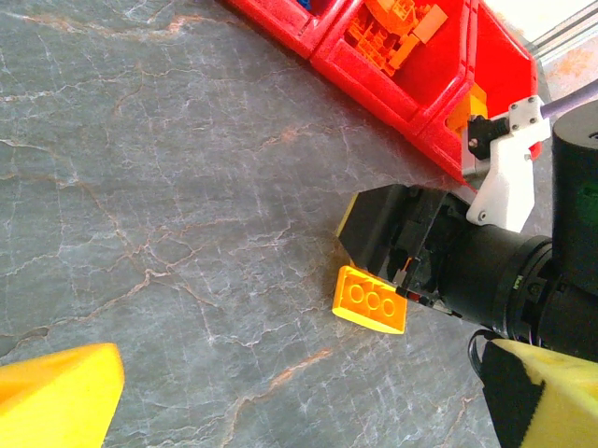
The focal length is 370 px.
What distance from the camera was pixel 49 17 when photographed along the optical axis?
21.8 centimetres

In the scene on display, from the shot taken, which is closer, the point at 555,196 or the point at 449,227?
the point at 555,196

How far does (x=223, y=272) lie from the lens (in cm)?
23.6

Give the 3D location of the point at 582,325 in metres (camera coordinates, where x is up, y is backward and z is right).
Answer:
(-0.040, -0.146, 0.116)

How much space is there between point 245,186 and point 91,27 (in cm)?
13.9

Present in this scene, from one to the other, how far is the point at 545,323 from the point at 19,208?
256 mm

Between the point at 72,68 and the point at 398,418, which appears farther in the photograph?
the point at 398,418

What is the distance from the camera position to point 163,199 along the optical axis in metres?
0.23

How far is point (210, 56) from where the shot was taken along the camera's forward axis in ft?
0.90

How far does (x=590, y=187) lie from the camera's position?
119 millimetres

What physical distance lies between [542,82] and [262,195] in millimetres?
671

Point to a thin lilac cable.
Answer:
(572,98)

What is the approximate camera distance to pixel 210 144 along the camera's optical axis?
0.837ft

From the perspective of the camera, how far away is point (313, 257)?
0.28 metres

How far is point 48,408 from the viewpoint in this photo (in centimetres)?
7.0

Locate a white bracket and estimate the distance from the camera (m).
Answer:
(505, 182), 0.206 m

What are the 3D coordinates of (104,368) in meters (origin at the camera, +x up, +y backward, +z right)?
(-0.035, -0.088, -0.046)

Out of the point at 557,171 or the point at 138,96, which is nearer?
the point at 557,171

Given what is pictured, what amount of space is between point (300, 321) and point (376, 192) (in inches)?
4.03
